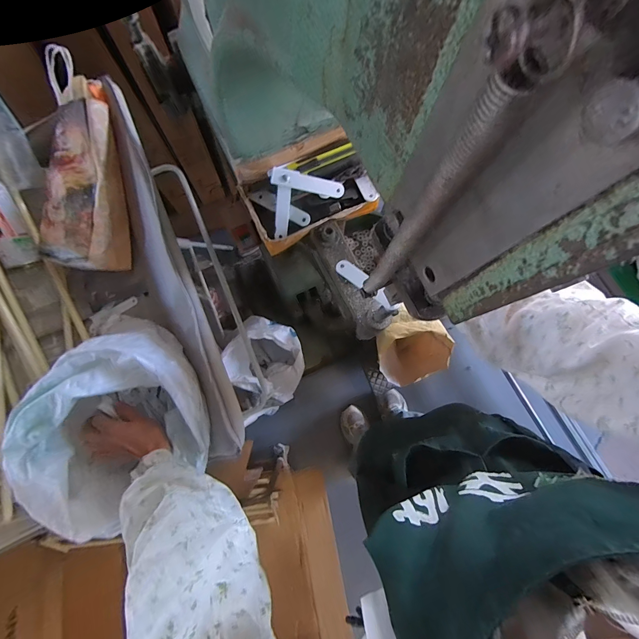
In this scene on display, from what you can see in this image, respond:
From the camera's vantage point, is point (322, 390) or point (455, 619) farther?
point (322, 390)

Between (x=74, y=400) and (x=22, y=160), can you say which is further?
(x=22, y=160)

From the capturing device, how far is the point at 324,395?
1289 millimetres

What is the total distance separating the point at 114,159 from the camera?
23.67 inches

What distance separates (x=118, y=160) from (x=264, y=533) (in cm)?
111.7

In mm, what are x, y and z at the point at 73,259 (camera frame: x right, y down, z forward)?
(-440, -108, 566)

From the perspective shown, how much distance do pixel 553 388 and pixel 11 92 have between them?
118.9cm

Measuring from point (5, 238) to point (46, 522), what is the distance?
20.11 inches

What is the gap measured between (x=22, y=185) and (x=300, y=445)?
107.1 cm

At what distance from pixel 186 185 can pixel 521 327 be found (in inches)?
31.11

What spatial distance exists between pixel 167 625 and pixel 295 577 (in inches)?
37.99

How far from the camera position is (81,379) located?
0.44 m

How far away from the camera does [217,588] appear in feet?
0.94

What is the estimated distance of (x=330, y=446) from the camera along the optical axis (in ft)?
4.08

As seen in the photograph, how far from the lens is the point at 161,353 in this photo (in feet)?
1.60

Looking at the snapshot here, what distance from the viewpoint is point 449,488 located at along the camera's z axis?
32.7cm

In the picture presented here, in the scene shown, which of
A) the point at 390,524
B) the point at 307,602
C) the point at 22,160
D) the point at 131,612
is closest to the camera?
the point at 390,524

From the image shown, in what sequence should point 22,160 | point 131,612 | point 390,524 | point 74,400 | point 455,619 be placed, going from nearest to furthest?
point 455,619 < point 390,524 < point 131,612 < point 74,400 < point 22,160

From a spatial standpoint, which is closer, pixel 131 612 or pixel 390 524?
pixel 390 524

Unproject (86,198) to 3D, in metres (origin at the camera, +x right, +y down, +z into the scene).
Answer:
(-0.410, -0.213, 0.557)

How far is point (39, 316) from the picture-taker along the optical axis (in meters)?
0.65

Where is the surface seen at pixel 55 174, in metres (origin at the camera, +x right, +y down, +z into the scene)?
(-0.492, -0.270, 0.591)

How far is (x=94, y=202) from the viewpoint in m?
0.55
